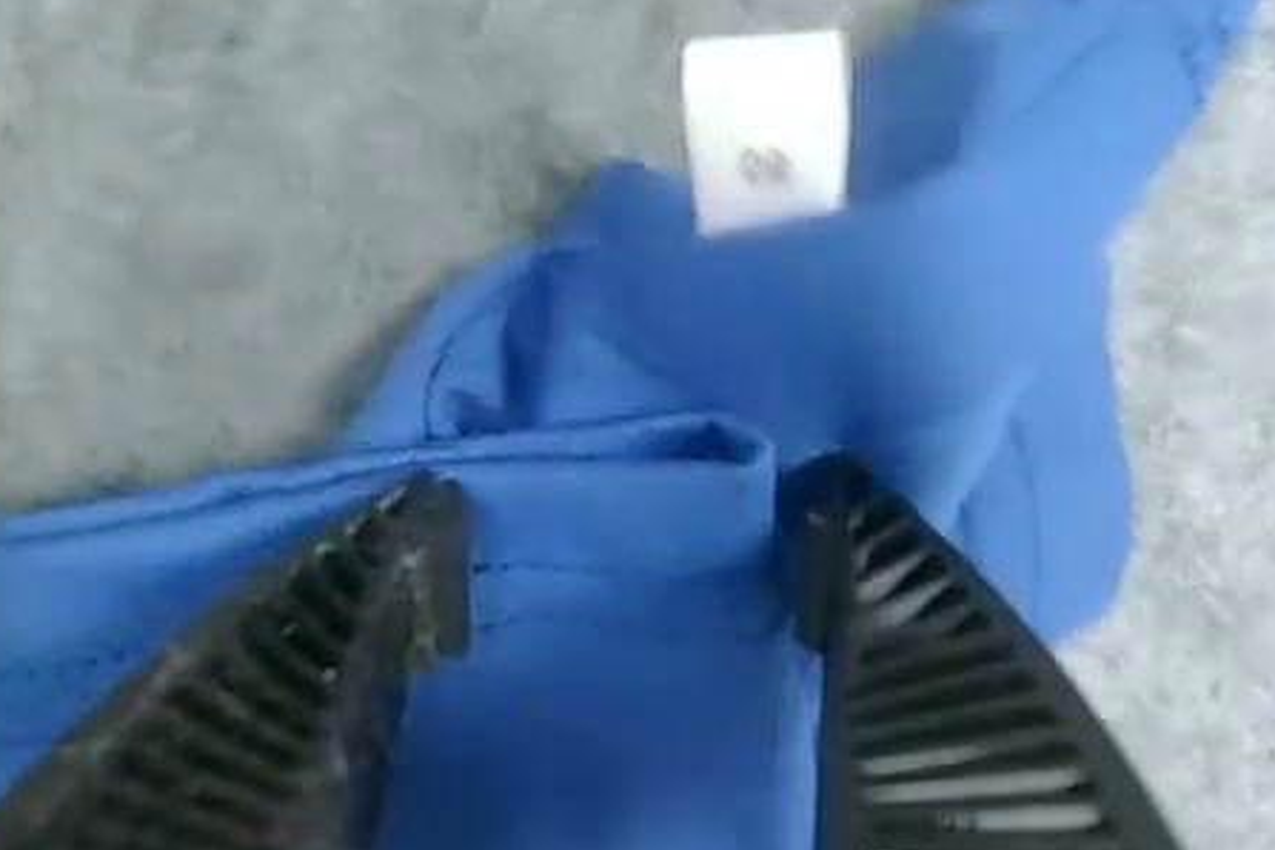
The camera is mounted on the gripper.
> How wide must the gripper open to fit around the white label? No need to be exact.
17 mm.
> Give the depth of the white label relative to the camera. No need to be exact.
136 mm.
